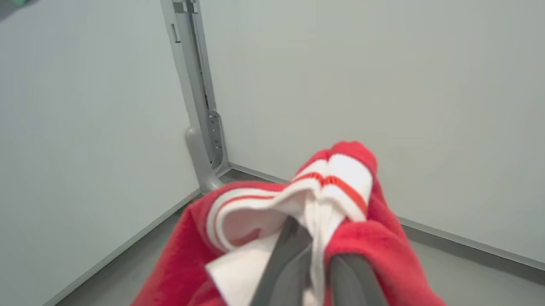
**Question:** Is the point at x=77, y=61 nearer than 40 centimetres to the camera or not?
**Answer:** No

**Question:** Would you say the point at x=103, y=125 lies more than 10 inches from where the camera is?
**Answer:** Yes

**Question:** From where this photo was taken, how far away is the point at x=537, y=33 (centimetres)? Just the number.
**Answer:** 39

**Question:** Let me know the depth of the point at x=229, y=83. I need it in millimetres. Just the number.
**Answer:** 764

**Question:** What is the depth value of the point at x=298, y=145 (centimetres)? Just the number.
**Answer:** 73

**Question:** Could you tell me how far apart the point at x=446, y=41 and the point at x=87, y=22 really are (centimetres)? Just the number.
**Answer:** 57

